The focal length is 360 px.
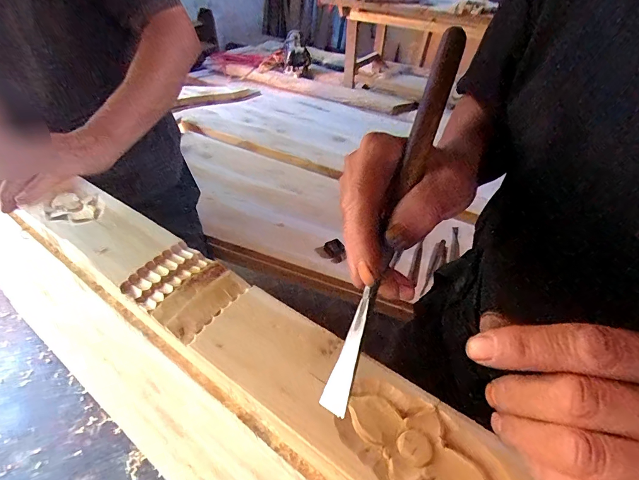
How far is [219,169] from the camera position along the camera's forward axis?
132.7 cm

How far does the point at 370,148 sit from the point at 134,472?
1.349 metres

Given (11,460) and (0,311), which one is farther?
(0,311)

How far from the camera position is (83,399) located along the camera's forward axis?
1.287m

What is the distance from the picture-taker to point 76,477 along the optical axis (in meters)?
1.128

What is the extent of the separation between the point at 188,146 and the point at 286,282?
2.607 feet

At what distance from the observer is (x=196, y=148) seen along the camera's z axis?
1462 mm

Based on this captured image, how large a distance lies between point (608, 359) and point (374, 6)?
2709 millimetres

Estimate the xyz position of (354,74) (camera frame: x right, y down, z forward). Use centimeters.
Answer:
(25.7, -120.5, 266.2)

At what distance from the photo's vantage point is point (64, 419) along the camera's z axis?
1255mm

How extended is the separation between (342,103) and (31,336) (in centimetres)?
202.3

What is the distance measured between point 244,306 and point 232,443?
122mm

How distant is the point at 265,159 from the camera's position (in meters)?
1.450

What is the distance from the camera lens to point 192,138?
155.9 cm

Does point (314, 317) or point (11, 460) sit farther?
point (11, 460)

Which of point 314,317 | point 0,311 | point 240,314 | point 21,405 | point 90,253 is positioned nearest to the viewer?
point 240,314

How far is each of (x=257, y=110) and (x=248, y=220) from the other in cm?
97.1

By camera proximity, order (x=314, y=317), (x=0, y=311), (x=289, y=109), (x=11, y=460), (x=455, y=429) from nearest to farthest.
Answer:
(x=455, y=429)
(x=314, y=317)
(x=11, y=460)
(x=0, y=311)
(x=289, y=109)

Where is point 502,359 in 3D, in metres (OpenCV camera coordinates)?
(0.085, 0.055, 0.169)

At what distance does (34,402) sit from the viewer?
51.31 inches

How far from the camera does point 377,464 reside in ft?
0.623

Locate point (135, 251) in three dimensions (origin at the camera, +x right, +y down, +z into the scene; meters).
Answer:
(-0.171, 0.011, 0.338)
